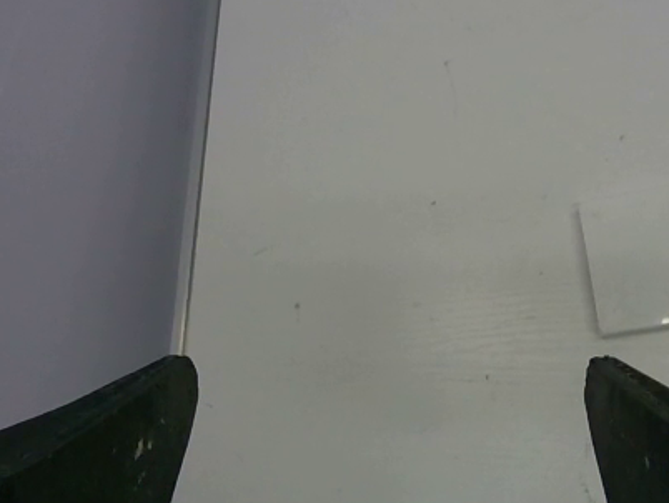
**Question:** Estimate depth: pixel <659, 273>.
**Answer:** 32.2 cm

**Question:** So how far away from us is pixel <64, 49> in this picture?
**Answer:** 43.8 cm

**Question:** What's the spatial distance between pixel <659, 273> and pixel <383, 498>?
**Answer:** 19.6 cm

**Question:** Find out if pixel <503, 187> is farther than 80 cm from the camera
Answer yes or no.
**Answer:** no

